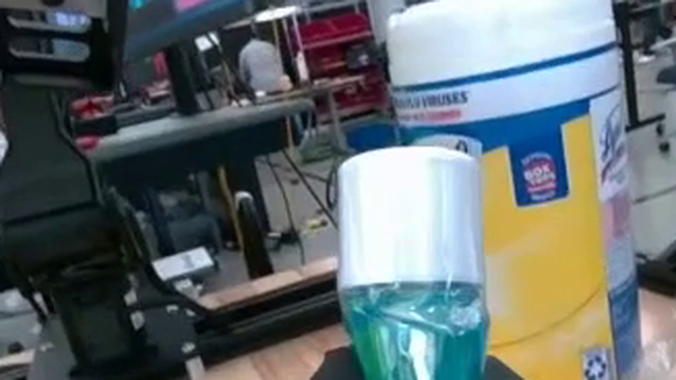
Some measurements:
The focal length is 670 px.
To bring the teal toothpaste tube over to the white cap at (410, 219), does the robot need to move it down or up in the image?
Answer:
up
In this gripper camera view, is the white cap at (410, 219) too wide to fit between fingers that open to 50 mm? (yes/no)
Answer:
no
